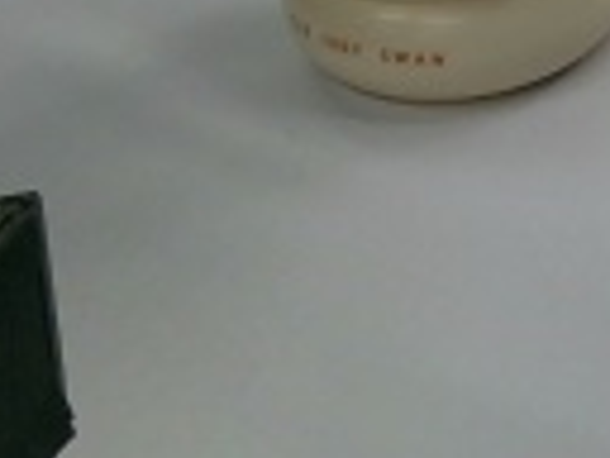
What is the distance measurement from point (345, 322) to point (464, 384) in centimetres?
3.3

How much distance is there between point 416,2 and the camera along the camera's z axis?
0.873 ft

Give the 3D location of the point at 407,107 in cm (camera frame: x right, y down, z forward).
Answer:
(2.9, -3.4, 29.1)

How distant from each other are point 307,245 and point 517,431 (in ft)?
0.252

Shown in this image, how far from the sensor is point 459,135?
0.275 meters

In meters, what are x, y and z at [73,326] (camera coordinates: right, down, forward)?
(-0.052, 0.022, 0.248)

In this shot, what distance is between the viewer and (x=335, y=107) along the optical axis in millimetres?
298

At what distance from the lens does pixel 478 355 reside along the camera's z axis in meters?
0.215

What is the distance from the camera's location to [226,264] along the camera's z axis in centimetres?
25.4

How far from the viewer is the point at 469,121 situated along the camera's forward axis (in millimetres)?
280

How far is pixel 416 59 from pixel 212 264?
0.076m

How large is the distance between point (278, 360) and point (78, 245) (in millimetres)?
72

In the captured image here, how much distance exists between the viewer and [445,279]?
0.768 ft

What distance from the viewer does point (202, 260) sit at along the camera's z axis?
0.846 feet

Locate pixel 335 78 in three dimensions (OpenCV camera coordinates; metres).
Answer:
(0.010, -0.045, 0.309)

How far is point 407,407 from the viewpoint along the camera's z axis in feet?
0.686

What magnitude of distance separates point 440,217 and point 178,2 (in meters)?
0.160
